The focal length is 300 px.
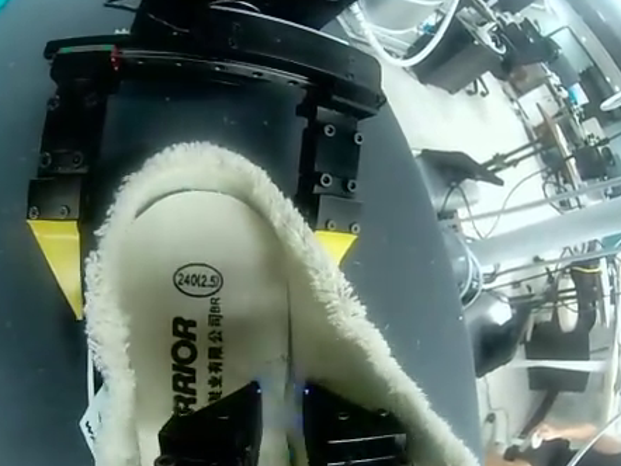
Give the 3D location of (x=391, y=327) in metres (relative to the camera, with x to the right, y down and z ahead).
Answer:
(0.048, 0.054, 0.162)

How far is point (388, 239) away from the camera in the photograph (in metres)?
0.181

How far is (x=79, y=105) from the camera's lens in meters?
0.073

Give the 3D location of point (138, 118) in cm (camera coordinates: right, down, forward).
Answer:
(-8.6, -6.3, 12.7)

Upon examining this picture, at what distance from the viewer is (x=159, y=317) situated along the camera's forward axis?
0.089m

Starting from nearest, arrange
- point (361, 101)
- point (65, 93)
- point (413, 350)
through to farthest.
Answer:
point (65, 93) → point (361, 101) → point (413, 350)

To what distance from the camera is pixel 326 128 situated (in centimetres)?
11.8

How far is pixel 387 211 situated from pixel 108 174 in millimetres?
160

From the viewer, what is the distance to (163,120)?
0.438ft

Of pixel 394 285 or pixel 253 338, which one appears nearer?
pixel 253 338

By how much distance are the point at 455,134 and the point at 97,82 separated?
2215 millimetres

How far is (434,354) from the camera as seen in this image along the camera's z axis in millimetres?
176

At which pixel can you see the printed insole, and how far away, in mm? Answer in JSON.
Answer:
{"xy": [205, 355], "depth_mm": 93}

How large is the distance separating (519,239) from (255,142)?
2.687 feet

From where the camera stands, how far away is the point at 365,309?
15.7 cm

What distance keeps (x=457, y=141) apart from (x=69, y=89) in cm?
218.0

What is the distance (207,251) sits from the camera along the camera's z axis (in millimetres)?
99

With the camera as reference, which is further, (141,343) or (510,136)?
(510,136)
